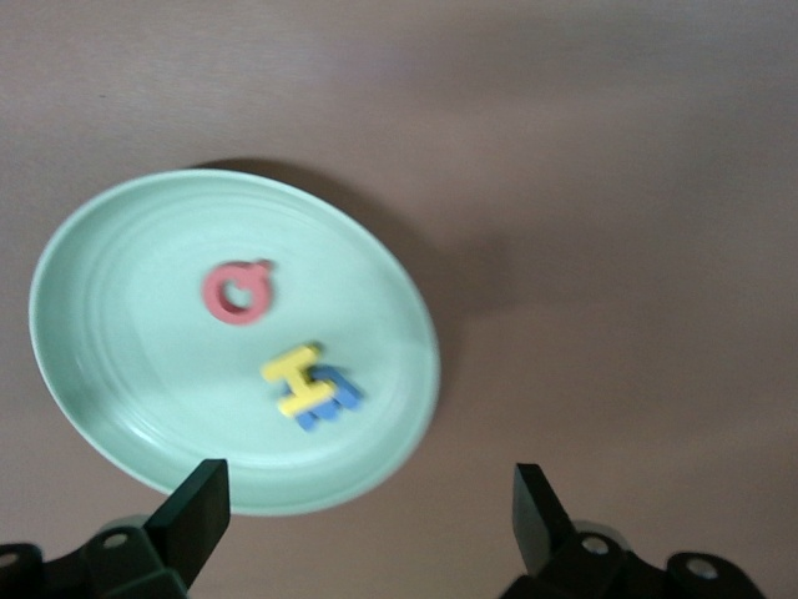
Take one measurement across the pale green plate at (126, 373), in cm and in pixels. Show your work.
Real span ≈ 19.7 cm
Opposite edges: (32, 285), (437, 397)
Span in the image = √((437 - 32)² + (397 - 285)²) = 420 px
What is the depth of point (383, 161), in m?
0.22
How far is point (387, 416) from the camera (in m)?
0.27
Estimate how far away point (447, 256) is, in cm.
24.0
